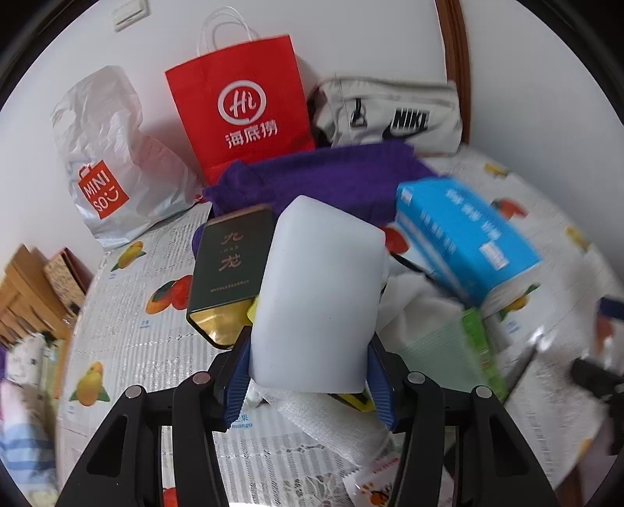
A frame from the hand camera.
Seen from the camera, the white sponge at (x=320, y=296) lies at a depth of 9cm.
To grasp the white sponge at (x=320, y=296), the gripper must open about 5cm.
